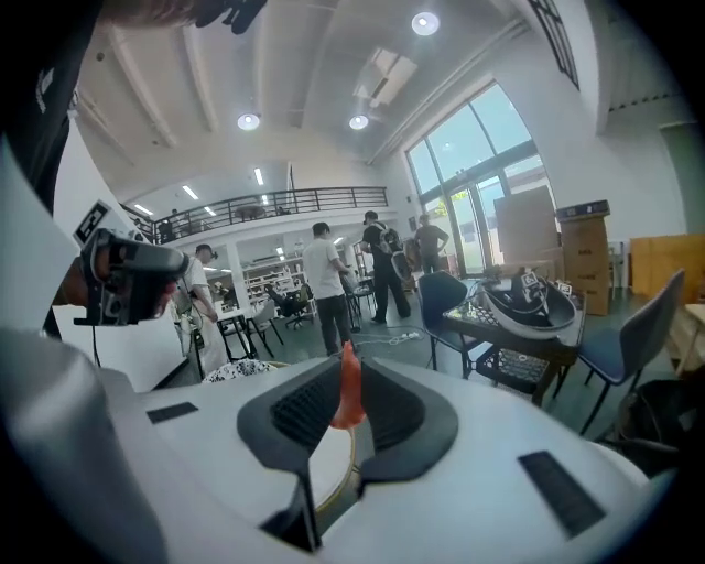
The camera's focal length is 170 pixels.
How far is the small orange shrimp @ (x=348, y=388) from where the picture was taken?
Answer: 9.5 centimeters
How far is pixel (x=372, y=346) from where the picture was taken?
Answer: 194.1 centimeters
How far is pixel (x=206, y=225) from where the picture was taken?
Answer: 387.5 centimeters
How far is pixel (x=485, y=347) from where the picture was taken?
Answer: 86.3 centimeters
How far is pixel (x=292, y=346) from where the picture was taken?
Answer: 240.7 centimeters
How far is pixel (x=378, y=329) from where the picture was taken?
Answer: 238.1 centimeters
